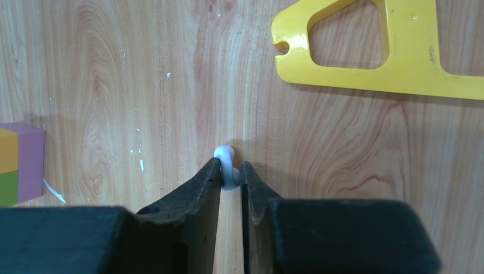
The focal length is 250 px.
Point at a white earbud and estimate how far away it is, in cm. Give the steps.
Position in the image: (225, 160)
Opposite edges: (222, 145), (232, 189)
Apparent span = sqrt((232 - 222)**2 + (189 - 145)**2) = 45 px
Physical span ~ 2.7 cm
Depth = focal length * physical span / apparent span = 250 * 2.7 / 45 = 15.0 cm
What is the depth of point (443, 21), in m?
0.113
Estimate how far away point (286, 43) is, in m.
0.124
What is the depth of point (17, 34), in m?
0.208
